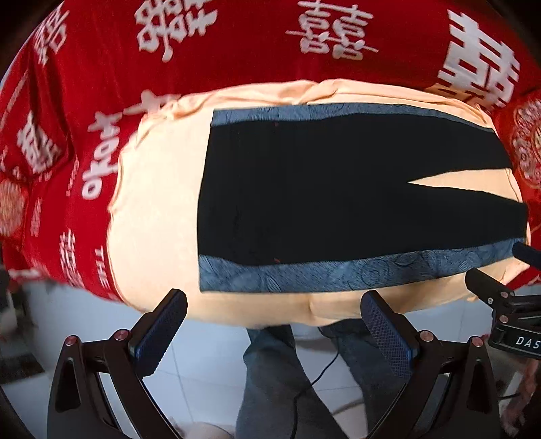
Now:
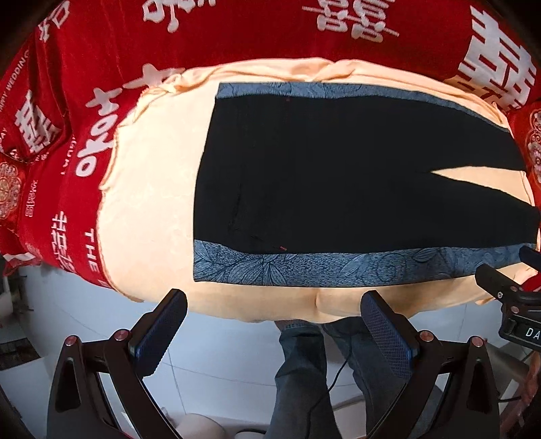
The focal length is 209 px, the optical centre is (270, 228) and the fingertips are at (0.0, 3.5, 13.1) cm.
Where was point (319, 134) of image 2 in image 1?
[305, 155]
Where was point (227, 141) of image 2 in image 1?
[223, 167]
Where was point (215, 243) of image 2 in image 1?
[217, 258]
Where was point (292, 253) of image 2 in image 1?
[284, 263]
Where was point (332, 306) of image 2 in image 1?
[325, 310]
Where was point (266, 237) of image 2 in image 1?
[261, 250]
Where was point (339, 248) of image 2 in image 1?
[326, 257]
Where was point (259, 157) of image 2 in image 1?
[253, 180]
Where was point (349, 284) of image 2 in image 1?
[337, 288]
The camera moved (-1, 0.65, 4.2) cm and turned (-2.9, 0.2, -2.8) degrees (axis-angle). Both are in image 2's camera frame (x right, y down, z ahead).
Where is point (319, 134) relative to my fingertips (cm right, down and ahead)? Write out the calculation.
In image 1: (305, 155)
Lens distortion: too large to triangulate
Estimated depth ≈ 29.0 cm
Right of the camera ≈ 7.5 cm
Down from the camera ≈ -14.5 cm
From the fingertips = (right, down, depth) - fingertips = (7.5, -14.5, 29.0) - (0.0, 3.5, 13.1) = (7.5, -18.0, 15.9) cm
Between the fingers? no
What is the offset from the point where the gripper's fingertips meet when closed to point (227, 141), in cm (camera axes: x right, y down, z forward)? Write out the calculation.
In image 1: (223, 167)
Lens distortion: too large to triangulate
Estimated depth ≈ 30.5 cm
Right of the camera ≈ -6.8 cm
Down from the camera ≈ -13.7 cm
From the fingertips = (right, down, depth) - fingertips = (-6.8, -13.7, 30.5) - (0.0, 3.5, 13.1) = (-6.8, -17.2, 17.4) cm
Between the fingers? no
